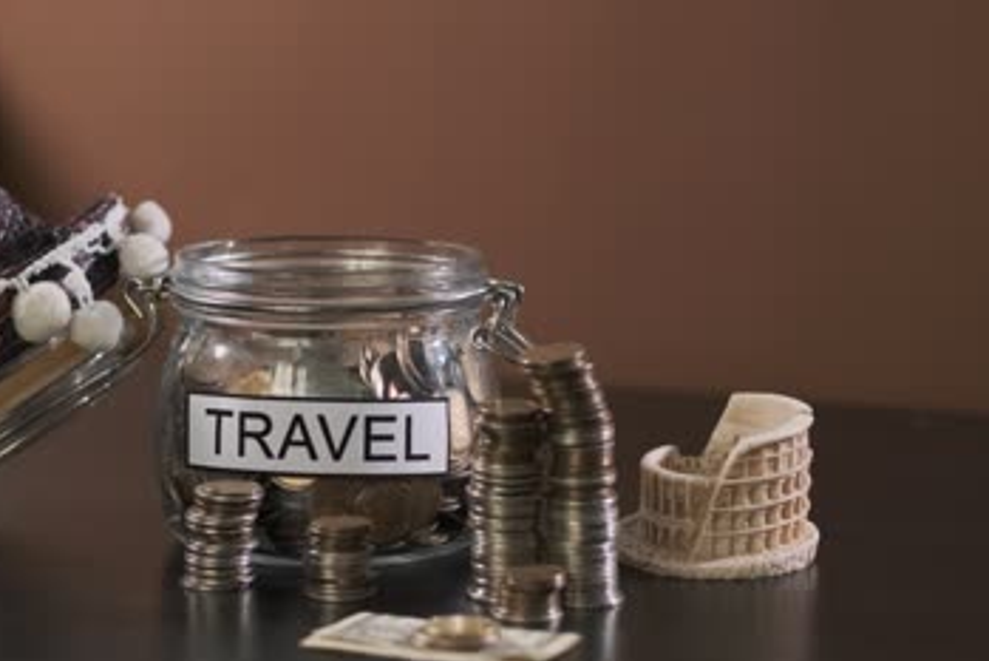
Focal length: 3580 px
Question: I'm about to grab the glass jar located at (330,384). How wide is it?
Answer: 11.1 cm

Question: I need the width of the miniature colosseum model located at (729,497).
Answer: 7.6 cm

Question: depth of the banknote on table located at (403,634)
Answer: 113.7 cm

Question: Any idea how wide the coin pile located at (579,475) is?
Answer: 2.1 cm

Question: The coin pile located at (579,475): how long?
Answer: 8.5 cm

